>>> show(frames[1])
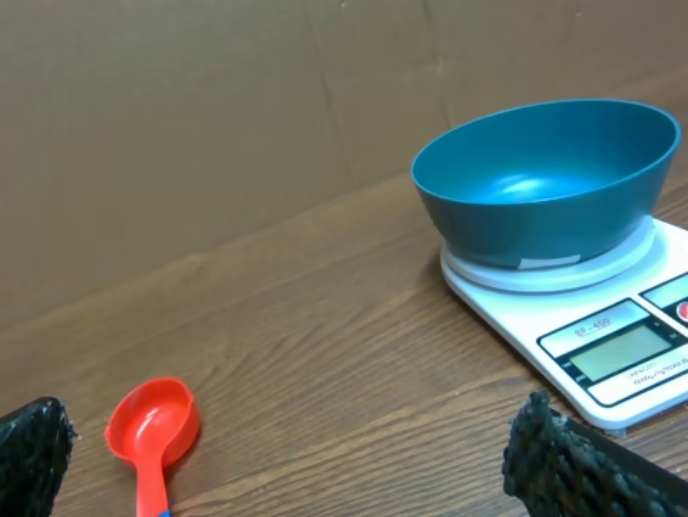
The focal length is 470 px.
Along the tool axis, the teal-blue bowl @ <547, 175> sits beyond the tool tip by 0.309 m.
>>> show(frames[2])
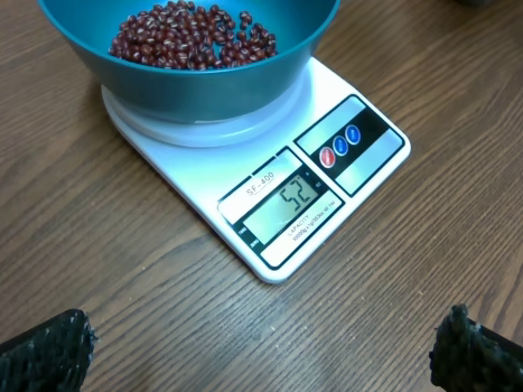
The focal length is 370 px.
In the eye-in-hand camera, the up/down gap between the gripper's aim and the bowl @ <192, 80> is 0.049 m up.
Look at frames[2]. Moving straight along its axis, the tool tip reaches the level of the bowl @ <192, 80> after 0.105 m.
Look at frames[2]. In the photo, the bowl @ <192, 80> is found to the left of the gripper.
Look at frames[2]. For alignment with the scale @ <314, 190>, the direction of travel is right.
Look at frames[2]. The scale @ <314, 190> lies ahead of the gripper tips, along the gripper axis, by 0.148 m.
